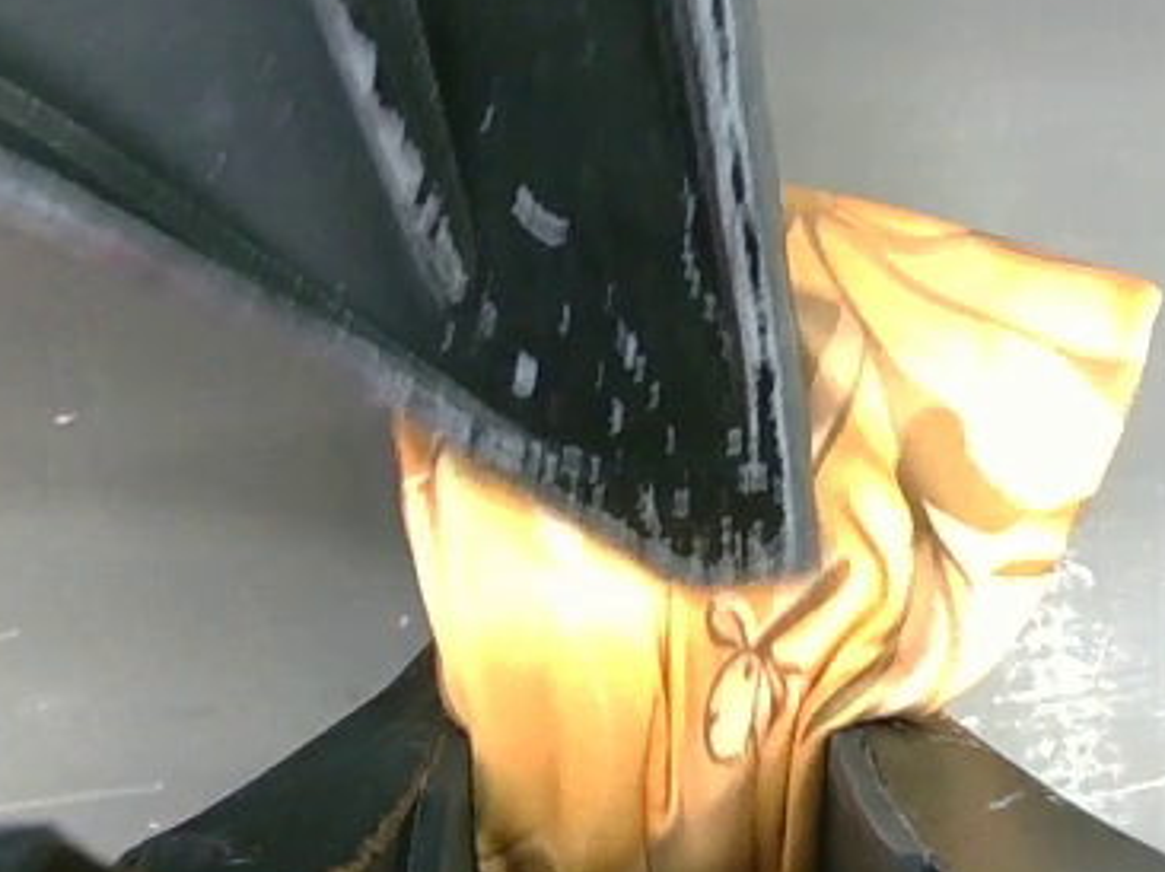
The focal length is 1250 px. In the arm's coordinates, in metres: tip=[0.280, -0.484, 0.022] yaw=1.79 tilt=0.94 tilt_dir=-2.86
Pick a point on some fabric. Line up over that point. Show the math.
Fabric: pixel (650, 714)
Spot straight below the gripper: (657, 620)
Offset right in the picture ≈ 0.004 m
Offset up in the picture ≈ -0.006 m
Picture right, in the arm's axes = (cos(yaw), sin(yaw)) = (cos(1.79), sin(1.79)) = (-0.217, 0.976)
Picture up, in the arm's axes = (-sin(yaw), cos(yaw)) = (-0.976, -0.217)
Move = offset right × picture right + offset up × picture up = 0.004 × (-0.217, 0.976) + (-0.006) × (-0.976, -0.217) = (0.005, 0.005) m
New position = tip + move = (0.280, -0.484) + (0.005, 0.005) = (0.285, -0.479) m
Distance to move = √(0.005² + 0.005²) = 0.007 m
Lined up to begin with (within 0.02 m)? 0.007 < 0.02, so yes
